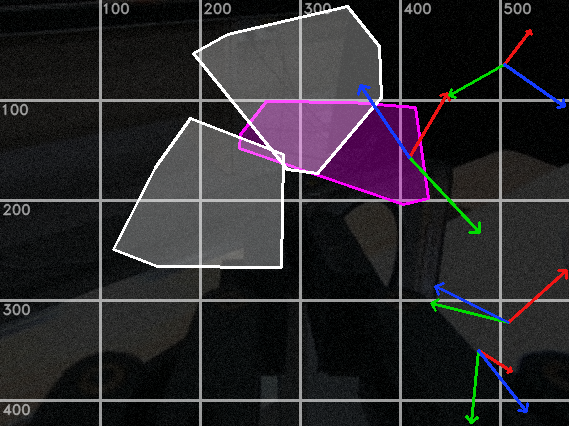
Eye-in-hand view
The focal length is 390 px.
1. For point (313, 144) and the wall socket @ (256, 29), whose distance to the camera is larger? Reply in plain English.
My answer is point (313, 144).
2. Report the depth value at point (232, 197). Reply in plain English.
I'd say 1.7 meters.
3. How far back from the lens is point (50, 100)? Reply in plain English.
It's 1.3 meters away.
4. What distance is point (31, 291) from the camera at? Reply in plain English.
Roughly 1.2 meters from the viewpoint.
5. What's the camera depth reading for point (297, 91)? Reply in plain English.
Around 1.8 meters.
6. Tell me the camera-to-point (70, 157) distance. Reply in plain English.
Its depth is about 1.9 meters.
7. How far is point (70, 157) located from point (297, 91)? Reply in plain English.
It's about 1.2 meters.
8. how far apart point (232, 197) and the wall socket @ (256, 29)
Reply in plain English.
Approximately 0.7 meters.
